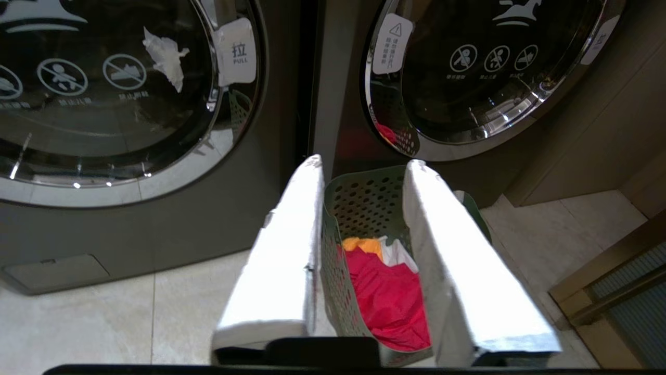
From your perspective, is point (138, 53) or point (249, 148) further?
point (249, 148)

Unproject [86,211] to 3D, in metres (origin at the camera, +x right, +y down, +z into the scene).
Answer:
(-0.464, 0.043, 0.627)

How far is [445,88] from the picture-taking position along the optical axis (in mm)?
664

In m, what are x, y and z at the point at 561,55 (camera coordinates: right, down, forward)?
(0.474, -0.276, 0.694)

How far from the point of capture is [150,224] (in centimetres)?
70.9

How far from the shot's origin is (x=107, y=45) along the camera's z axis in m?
0.44

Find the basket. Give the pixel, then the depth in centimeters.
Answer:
(364, 203), 83.2 centimeters

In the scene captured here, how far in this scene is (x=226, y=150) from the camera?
2.073 feet

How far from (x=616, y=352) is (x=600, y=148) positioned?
1.845ft

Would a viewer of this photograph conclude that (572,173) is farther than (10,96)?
Yes

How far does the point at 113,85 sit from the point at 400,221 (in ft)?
2.25

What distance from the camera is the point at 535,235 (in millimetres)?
1088

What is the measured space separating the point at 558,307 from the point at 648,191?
26.01 inches

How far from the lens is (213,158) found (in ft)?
2.08

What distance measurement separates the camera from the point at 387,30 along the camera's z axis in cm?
53.3

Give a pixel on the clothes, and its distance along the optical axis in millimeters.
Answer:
(388,297), 735 millimeters

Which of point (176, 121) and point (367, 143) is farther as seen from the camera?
point (367, 143)

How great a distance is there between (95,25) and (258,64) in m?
0.21

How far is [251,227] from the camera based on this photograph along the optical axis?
33.49 inches
